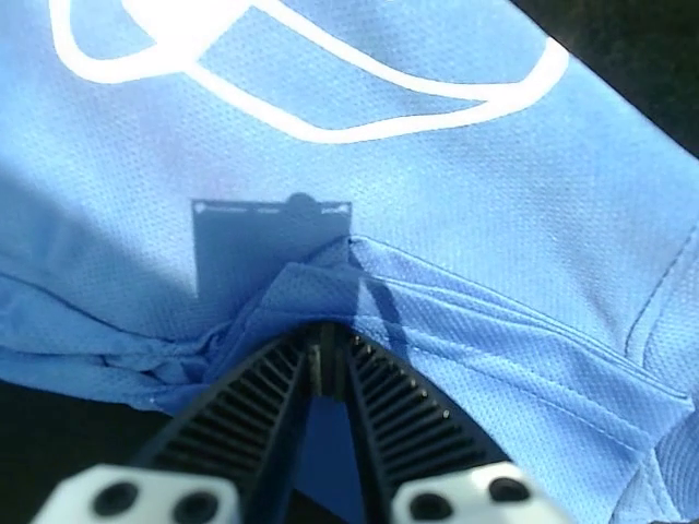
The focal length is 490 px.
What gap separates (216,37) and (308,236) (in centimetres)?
5.0

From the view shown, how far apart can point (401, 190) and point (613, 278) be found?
0.202 ft

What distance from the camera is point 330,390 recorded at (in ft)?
0.40

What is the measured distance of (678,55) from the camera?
0.378 ft

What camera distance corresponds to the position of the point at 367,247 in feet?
0.42

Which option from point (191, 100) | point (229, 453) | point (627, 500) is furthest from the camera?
point (627, 500)

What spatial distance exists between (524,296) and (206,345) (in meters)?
0.09

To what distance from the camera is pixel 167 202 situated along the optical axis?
0.402ft

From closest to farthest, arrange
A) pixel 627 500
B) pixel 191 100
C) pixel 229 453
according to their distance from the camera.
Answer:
pixel 229 453 → pixel 191 100 → pixel 627 500

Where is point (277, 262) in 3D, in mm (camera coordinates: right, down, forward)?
(-22, 0, 129)

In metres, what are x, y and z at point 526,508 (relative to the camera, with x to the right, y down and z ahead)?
(0.024, 0.036, 0.073)

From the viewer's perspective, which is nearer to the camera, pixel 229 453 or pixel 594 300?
pixel 229 453

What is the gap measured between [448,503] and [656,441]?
10.2 cm

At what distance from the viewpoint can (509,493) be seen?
78 mm

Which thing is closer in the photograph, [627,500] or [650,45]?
[650,45]

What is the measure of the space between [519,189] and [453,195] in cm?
1.6

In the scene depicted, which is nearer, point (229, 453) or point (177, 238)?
point (229, 453)

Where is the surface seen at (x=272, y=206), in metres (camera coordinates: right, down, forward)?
(-0.022, -0.014, 0.124)

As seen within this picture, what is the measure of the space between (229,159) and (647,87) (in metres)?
0.10

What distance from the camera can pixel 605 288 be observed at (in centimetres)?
13.2

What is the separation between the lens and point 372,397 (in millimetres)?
101

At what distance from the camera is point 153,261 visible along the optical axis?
125 mm

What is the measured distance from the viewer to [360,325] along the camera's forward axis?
13.2 cm
